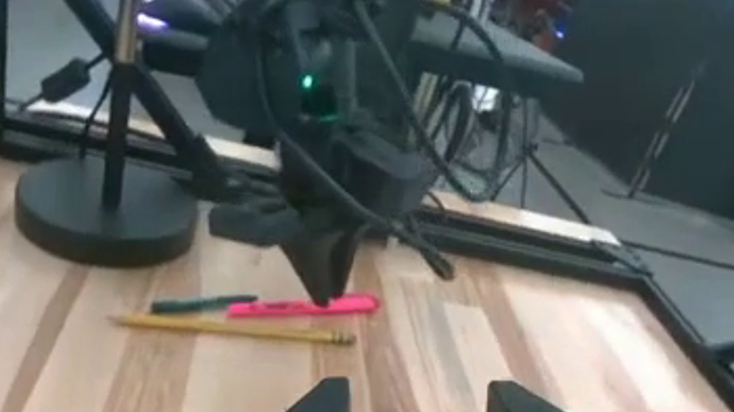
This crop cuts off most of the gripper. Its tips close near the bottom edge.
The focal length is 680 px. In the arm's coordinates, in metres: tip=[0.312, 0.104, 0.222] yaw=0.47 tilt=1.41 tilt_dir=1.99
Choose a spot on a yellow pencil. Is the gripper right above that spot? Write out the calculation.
Yellow pencil: pixel (151, 323)
Where the gripper would land: below the picture
Error right in the picture ~ -0.095 m
Error up in the picture ~ 0.332 m
Picture right, in the arm's axes = (cos(yaw), sin(yaw)) = (cos(0.47), sin(0.47)) = (0.892, 0.453)
Picture up, in the arm's axes = (-sin(yaw), cos(yaw)) = (-0.453, 0.892)
Move = error right * picture right + error up * picture up = -0.095 * (0.892, 0.453) + 0.332 * (-0.453, 0.892) = (-0.235, 0.253) m
New position = tip + move = (0.312, 0.104) + (-0.235, 0.253) = (0.077, 0.357) m
Distance to move = sqrt((-0.235)**2 + 0.253**2) = 0.345 m
Lined up (within 0.02 m)? 0.345 >= 0.02, so no
